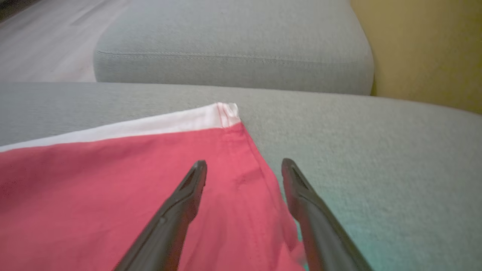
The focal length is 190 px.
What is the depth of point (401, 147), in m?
0.15
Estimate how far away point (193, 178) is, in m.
0.09
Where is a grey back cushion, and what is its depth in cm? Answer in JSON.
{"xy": [280, 44], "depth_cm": 30.4}
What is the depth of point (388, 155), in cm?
14.1
